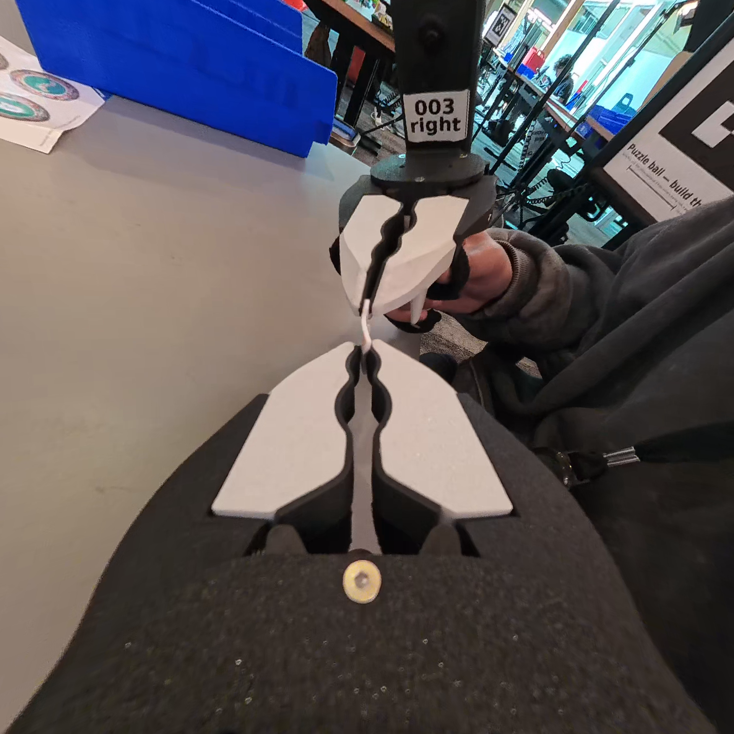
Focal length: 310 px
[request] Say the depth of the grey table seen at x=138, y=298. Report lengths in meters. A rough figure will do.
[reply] It's about 0.21 m away.
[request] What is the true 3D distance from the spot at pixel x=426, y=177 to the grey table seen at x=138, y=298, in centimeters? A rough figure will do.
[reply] That's roughly 21 cm.
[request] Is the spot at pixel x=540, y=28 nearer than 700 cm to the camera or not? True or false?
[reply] True
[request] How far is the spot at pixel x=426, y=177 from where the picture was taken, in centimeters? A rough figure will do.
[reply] It's 19 cm away.
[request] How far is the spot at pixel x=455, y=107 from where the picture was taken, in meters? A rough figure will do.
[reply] Depth: 0.18 m.
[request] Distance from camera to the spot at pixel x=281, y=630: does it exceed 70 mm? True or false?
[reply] False
